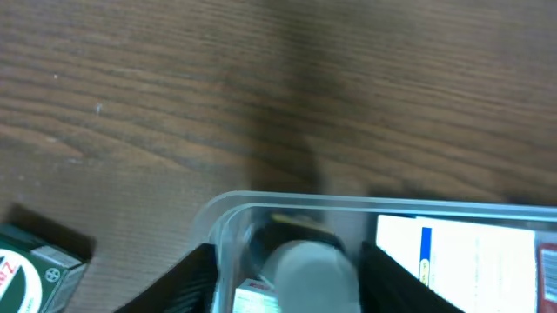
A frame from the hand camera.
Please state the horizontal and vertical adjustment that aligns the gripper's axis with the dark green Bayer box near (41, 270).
left by 14.5 cm, down by 6.5 cm
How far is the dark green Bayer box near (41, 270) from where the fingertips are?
16.7 cm
